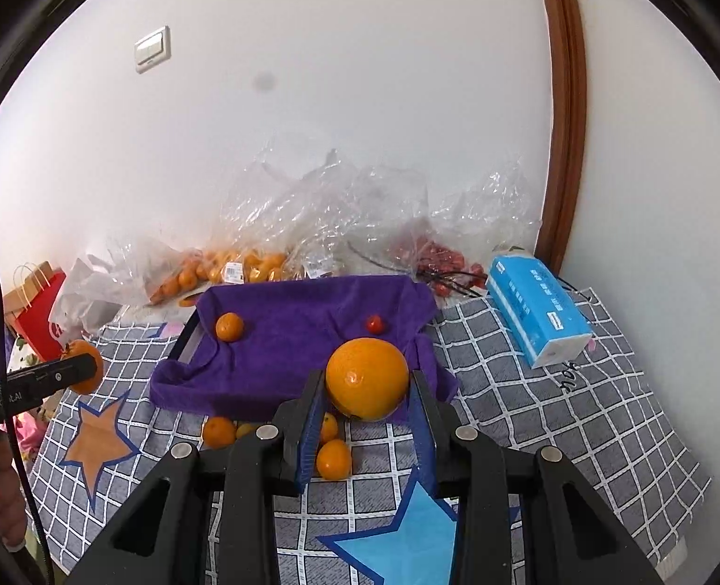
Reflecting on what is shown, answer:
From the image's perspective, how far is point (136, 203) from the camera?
486mm

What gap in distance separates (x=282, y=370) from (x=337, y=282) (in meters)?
0.152

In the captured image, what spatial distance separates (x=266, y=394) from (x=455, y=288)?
29.7 cm

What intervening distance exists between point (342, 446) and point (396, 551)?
0.109m

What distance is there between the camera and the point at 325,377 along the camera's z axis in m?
0.106

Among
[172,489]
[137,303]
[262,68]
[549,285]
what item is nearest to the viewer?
[172,489]

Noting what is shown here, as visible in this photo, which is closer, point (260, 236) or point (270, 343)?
point (270, 343)

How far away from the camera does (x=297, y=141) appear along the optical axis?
0.453 metres

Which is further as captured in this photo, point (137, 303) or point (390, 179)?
point (137, 303)

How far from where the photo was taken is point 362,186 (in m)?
0.379

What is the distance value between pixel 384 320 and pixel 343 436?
16.7 centimetres

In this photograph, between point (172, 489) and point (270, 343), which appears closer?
point (172, 489)

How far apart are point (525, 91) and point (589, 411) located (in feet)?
1.778

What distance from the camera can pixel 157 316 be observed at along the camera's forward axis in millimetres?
441

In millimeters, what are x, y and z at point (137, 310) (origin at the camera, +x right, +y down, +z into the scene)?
(-459, 30, 464)

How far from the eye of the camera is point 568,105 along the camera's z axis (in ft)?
1.151

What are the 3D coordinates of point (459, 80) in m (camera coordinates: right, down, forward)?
(0.170, -0.376, 0.386)

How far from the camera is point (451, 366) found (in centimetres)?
31.9

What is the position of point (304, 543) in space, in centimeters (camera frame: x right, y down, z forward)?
(-4.8, 20.7, 16.8)

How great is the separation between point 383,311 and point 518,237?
1.001 feet

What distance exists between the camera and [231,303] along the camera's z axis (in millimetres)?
428

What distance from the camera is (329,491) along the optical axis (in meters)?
0.215

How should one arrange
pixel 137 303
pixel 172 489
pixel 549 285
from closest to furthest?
pixel 172 489
pixel 549 285
pixel 137 303
